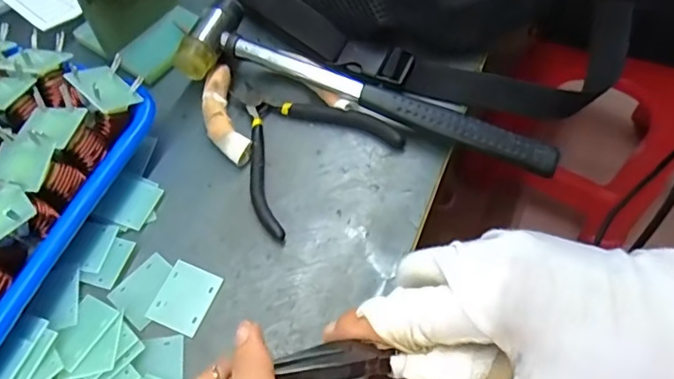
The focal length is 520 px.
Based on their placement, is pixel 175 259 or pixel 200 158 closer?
pixel 175 259

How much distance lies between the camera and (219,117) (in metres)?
0.328

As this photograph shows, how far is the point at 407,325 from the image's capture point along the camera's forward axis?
7.67 inches

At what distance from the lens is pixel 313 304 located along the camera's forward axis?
0.923 ft

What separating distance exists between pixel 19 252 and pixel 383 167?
0.211m

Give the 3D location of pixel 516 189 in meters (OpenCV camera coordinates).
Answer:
(0.371, -0.001, 1.071)

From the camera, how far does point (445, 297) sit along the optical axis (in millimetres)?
192

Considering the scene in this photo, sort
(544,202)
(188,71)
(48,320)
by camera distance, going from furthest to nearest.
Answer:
(544,202)
(188,71)
(48,320)

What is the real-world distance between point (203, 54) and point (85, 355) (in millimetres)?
190

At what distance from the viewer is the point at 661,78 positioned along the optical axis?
0.800 meters

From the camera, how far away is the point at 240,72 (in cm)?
37.2

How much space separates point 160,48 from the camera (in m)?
0.370

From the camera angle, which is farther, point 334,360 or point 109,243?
point 109,243

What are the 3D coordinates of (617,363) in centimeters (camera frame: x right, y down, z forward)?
(8.9, 5.5, 16.4)

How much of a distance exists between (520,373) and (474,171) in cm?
89.8

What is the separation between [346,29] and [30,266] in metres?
0.245

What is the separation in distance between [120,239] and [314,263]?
4.42 inches

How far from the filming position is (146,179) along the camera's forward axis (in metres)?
0.320

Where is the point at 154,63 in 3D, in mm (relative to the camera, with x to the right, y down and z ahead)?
(-129, -89, 367)

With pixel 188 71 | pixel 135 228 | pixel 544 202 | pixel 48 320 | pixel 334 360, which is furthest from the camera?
pixel 544 202

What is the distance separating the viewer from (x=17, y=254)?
0.913 feet

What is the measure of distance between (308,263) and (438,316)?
11.8 cm
